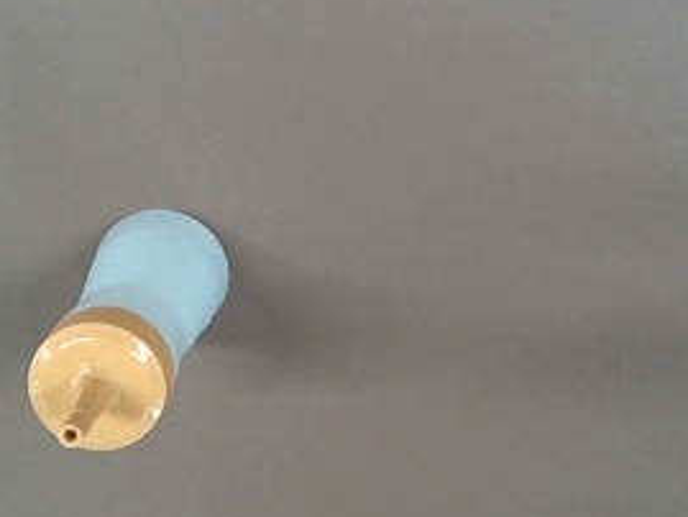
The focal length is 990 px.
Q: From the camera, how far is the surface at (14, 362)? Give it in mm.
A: 541
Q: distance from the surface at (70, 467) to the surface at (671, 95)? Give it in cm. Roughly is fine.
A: 38
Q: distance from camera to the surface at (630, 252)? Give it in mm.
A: 526
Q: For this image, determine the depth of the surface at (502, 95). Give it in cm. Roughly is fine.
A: 50
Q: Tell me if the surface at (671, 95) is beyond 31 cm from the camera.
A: yes
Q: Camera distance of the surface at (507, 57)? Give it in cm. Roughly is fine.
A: 50
